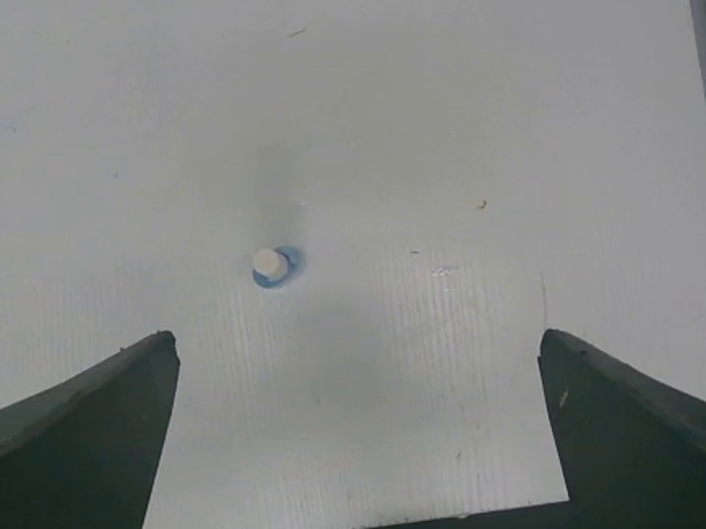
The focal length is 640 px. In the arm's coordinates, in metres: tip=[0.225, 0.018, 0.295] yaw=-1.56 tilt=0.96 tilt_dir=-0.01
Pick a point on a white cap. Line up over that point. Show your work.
White cap: at (268, 263)
Going straight down, the gripper lands at: (350, 325)
Offset right in the picture ≈ -0.053 m
Offset up in the picture ≈ 0.041 m
Picture right, in the arm's axes = (cos(yaw), sin(yaw)) = (cos(-1.56), sin(-1.56)) = (0.011, -1.000)
Picture up, in the arm's axes = (-sin(yaw), cos(yaw)) = (1.000, 0.011)
Move = offset right × picture right + offset up × picture up = -0.053 × (0.011, -1.000) + 0.041 × (1.000, 0.011) = (0.040, 0.053) m
New position = tip + move = (0.225, 0.018) + (0.040, 0.053) = (0.265, 0.071) m
Length of the move = √(0.040² + 0.053²) = 0.066 m
Lined up before moving (within 0.02 m)? 0.066 ≥ 0.02, so no
